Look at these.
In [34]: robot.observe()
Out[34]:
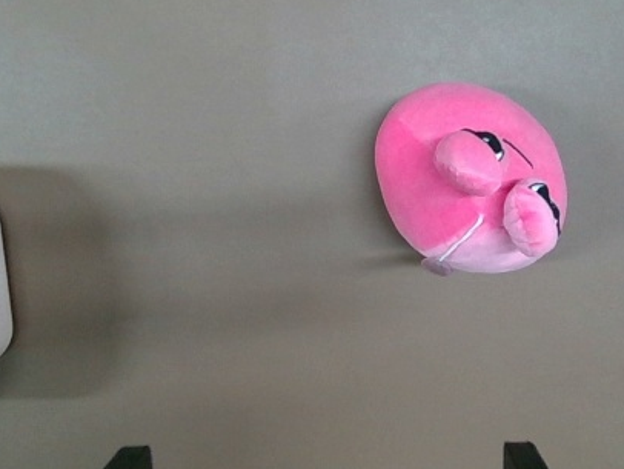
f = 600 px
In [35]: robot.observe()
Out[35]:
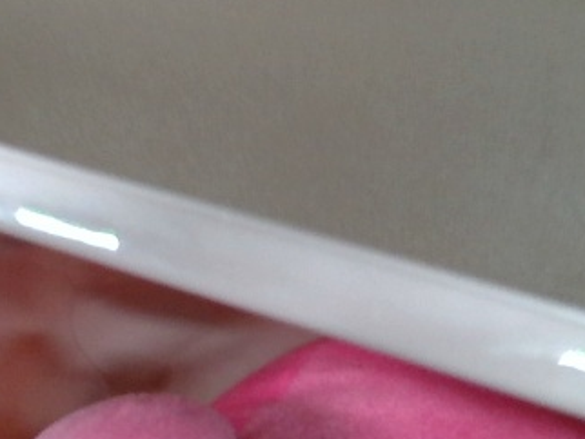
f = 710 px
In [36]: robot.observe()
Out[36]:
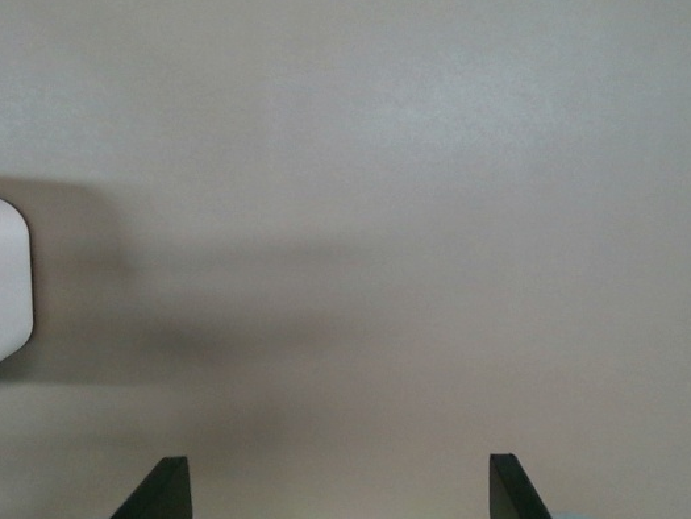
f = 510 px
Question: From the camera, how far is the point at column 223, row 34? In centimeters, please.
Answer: 58.5 cm

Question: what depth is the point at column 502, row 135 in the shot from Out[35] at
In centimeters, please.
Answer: 24.1 cm

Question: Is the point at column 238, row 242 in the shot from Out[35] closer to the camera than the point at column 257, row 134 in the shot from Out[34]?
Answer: Yes

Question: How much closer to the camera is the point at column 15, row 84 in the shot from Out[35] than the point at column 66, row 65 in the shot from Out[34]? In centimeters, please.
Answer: 35.3 cm

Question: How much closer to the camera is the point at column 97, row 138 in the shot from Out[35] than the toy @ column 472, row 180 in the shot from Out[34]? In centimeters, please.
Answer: 14.4 cm

